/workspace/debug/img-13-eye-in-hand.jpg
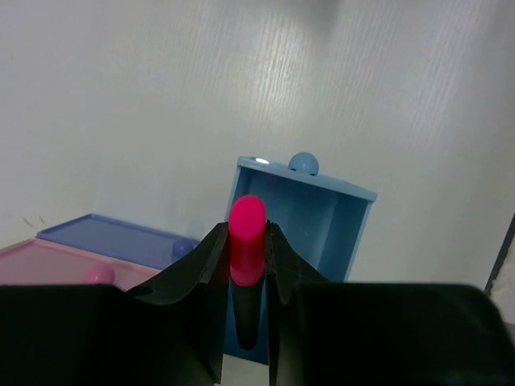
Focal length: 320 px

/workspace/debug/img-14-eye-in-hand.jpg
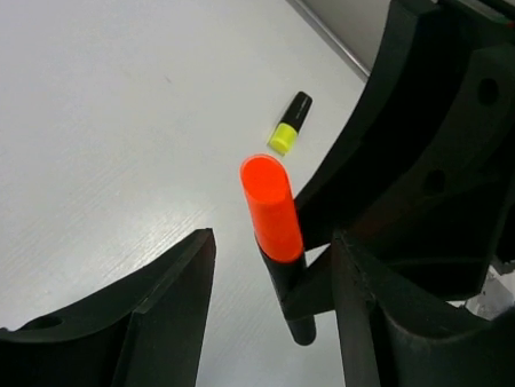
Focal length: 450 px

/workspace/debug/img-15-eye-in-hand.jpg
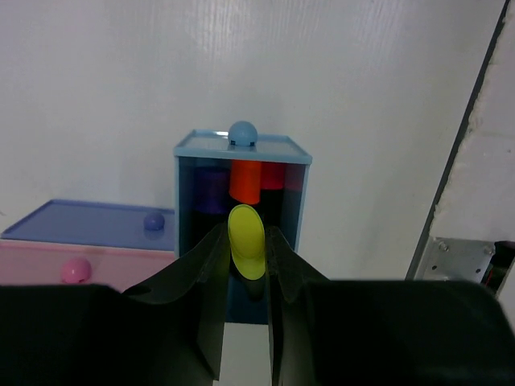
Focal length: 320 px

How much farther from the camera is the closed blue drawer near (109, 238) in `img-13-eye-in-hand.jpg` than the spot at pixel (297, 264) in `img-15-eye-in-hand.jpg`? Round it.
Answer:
20 centimetres
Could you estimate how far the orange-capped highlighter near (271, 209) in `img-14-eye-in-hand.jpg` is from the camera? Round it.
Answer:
15 centimetres
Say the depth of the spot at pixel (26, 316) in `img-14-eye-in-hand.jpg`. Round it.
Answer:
37 centimetres
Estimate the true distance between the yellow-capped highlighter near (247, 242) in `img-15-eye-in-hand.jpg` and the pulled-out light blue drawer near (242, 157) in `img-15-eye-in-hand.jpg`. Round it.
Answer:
5 centimetres
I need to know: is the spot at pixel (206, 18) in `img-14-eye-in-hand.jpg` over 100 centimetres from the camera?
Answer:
no
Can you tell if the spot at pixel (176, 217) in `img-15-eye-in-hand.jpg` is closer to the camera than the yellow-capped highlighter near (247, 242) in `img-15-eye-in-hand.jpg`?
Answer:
no
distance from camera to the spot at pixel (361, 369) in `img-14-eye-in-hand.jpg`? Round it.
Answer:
9 centimetres
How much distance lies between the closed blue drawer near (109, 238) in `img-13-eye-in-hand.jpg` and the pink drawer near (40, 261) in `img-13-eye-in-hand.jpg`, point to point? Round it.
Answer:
7 centimetres
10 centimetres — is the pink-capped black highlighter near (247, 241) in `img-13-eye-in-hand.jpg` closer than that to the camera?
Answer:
no
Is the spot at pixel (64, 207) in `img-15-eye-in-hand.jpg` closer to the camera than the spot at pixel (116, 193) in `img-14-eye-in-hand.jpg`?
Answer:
yes
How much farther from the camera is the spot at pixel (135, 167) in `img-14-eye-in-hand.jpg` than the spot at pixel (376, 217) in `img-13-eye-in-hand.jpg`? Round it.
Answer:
15 centimetres
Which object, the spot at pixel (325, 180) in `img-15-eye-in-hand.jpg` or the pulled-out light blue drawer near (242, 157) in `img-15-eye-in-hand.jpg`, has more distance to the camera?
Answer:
the spot at pixel (325, 180) in `img-15-eye-in-hand.jpg`
